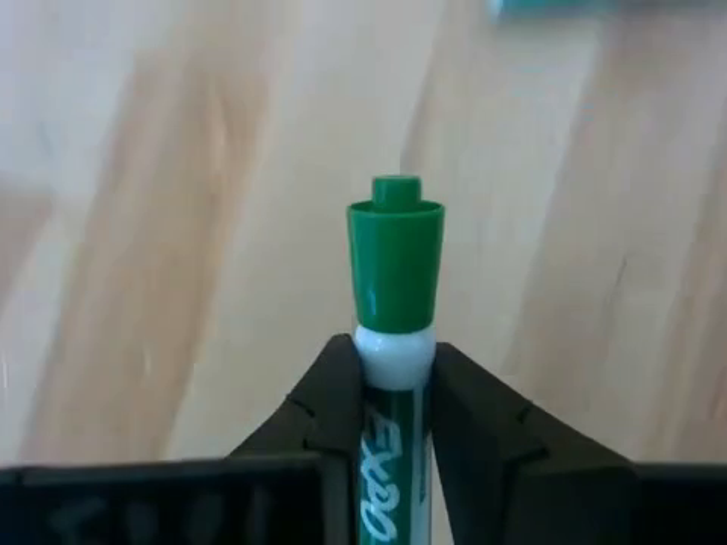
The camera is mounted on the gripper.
> quick q: point [318, 209] under 0.17 metres from the cam?
yes
> Distance between point [311, 70] and point [318, 209] please
Answer in a sentence.
The vector from point [311, 70] to point [318, 209] has a length of 0.04 metres.
> From the camera, how far is point [255, 218]? Answer in a sentence.
From where the picture was taken, point [255, 218] is about 0.14 metres away.
> Estimate depth: point [0, 183]. Answer in a sentence.
Looking through the camera, point [0, 183] is about 0.14 metres away.
> How far into the scene is point [608, 324], counting from the camera? Answer in a sentence.
The camera sees point [608, 324] at a depth of 0.14 metres.
> I want to know how far point [311, 70] is from the camera. Answer in a sentence.
The camera depth at point [311, 70] is 0.14 metres.
> Distance of point [608, 324] relative to point [255, 218]? Answer in a sentence.
Between point [255, 218] and point [608, 324], the distance is 0.10 metres.
> What is the depth value of point [152, 450]? Answer in a sentence.
The camera depth at point [152, 450] is 0.14 metres.
